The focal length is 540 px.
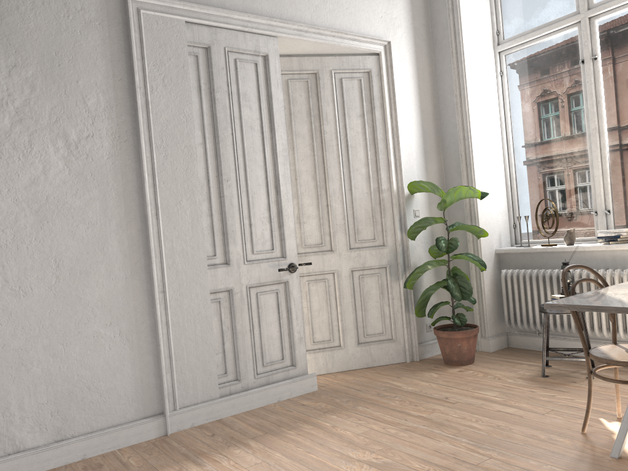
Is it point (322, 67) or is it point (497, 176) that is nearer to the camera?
point (322, 67)

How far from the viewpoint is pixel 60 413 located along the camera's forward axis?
10.7ft

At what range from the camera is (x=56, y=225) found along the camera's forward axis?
10.8 ft

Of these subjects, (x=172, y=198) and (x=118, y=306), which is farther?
(x=172, y=198)

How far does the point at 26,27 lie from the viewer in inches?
128

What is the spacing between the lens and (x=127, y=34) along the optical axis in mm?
3595

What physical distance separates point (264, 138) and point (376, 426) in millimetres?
2246

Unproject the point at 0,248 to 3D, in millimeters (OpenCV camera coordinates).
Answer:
(-1795, 49, 3111)

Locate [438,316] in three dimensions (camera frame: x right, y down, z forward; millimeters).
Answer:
(1196, 728, 5213)

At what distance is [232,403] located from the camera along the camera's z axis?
3.88m

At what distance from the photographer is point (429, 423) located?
3369mm

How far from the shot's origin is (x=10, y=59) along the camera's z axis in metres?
3.19

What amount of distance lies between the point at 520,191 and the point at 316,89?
219cm

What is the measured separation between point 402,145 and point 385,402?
2364 millimetres

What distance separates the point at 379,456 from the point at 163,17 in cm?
314

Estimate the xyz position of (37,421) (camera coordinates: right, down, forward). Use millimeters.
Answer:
(-1616, 1061, 3181)

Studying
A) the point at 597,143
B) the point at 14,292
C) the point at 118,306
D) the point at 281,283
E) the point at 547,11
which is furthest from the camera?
the point at 547,11

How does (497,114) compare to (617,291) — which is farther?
(497,114)

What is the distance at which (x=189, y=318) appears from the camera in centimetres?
375

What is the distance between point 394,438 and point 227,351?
4.54 ft

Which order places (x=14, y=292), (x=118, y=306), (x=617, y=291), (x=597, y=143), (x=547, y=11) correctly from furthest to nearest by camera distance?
1. (x=547, y=11)
2. (x=597, y=143)
3. (x=118, y=306)
4. (x=14, y=292)
5. (x=617, y=291)

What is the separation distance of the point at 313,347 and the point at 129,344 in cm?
176

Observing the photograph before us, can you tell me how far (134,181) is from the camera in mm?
3576
